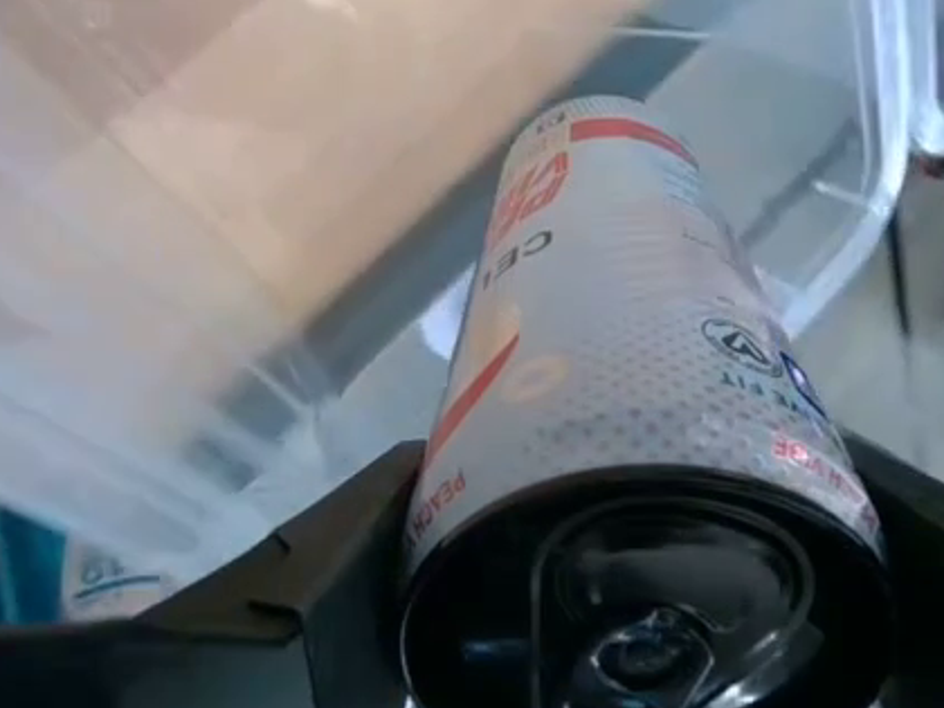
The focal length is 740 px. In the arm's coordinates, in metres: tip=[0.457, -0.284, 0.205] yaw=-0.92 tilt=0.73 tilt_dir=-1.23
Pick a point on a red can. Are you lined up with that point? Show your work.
Red can: at (637, 293)
Going straight down, the gripper lands at: (614, 487)
Offset right in the image ≈ 0.008 m
Offset up in the image ≈ 0.028 m
Image right, in the arm's axes = (cos(yaw), sin(yaw)) = (cos(-0.92), sin(-0.92)) = (0.606, -0.796)
Image up, in the arm's axes = (-sin(yaw), cos(yaw)) = (0.796, 0.606)
Move = offset right × image right + offset up × image up = 0.008 × (0.606, -0.796) + 0.028 × (0.796, 0.606) = (0.027, 0.011) m
New position = tip + move = (0.457, -0.284) + (0.027, 0.011) = (0.484, -0.273) m
Distance to move = √(0.027² + 0.011²) = 0.029 m
Lined up (within 0.02 m)? 0.029 ≥ 0.02, so no
